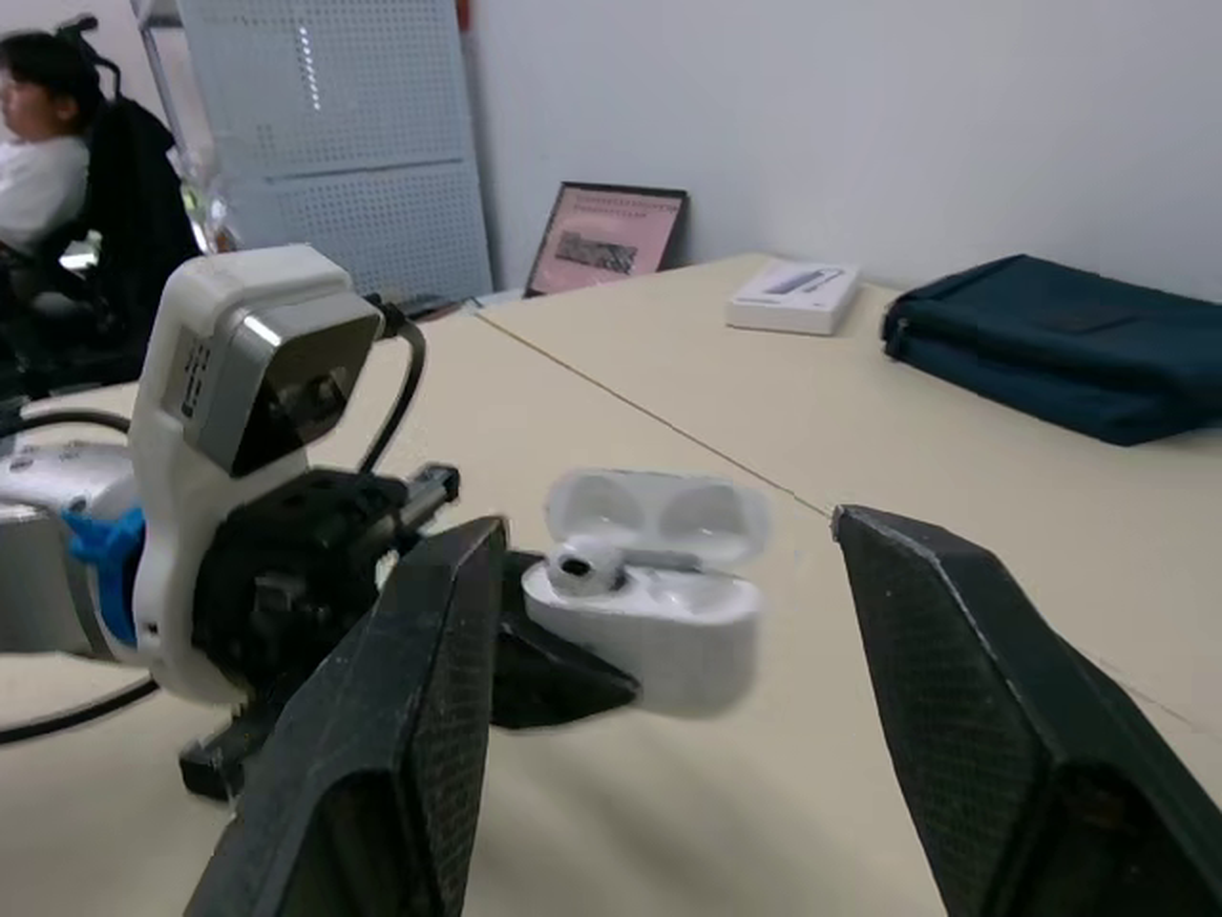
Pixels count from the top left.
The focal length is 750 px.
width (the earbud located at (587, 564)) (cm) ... 1.5
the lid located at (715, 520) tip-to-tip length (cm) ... 4.2
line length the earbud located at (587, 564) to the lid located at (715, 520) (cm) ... 2.7
